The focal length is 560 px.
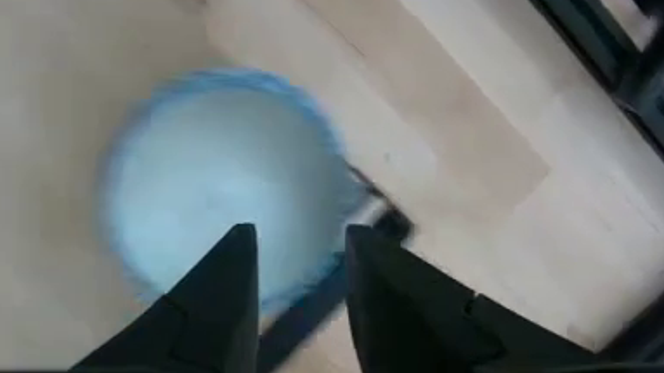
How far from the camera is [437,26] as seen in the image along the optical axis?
1.038ft

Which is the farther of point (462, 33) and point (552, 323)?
point (552, 323)

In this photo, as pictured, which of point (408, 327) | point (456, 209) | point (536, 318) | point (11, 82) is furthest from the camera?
point (536, 318)

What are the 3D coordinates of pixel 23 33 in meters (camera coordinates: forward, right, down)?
(0.272, -0.159, -0.079)

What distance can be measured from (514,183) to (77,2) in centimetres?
26.5

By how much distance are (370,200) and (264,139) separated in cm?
7.2

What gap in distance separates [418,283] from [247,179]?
0.233m

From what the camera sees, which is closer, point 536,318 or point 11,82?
point 11,82

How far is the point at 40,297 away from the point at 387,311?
282mm

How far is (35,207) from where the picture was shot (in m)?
0.294

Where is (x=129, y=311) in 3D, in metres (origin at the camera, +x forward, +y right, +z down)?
(0.317, -0.116, 0.072)

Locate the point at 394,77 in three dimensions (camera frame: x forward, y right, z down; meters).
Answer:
(0.319, 0.034, -0.061)

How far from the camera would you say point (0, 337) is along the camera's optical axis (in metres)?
0.305

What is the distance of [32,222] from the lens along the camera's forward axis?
0.295 metres

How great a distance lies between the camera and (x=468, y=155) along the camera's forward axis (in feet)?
1.115

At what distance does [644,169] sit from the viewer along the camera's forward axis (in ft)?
1.196

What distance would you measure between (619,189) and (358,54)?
18.2 cm

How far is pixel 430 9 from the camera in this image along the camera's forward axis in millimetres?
313

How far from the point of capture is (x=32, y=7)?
10.62 inches

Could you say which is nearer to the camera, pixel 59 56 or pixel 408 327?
pixel 408 327

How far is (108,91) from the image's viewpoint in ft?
0.944

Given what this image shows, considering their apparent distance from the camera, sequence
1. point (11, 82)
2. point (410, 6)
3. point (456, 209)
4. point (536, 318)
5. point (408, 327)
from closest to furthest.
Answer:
point (408, 327), point (11, 82), point (410, 6), point (456, 209), point (536, 318)

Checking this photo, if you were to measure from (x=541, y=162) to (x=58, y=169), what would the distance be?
0.277 metres
